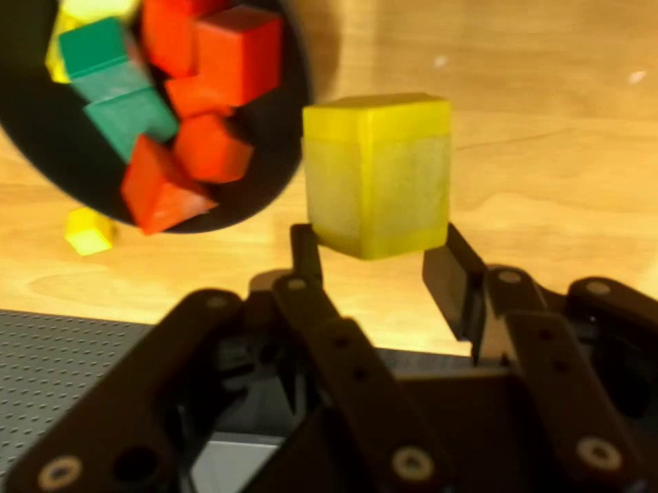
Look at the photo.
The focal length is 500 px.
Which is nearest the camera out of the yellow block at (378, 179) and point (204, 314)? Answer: Point (204, 314) is in front.
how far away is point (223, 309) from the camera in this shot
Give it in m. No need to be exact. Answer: Estimated at 0.11 metres.
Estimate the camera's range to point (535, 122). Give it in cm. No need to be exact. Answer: Point (535, 122) sits about 29 centimetres away.
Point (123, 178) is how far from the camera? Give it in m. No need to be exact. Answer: Close to 0.29 metres.
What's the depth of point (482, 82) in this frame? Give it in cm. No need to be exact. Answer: It's 28 centimetres away.
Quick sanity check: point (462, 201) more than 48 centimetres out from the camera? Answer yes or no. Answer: no
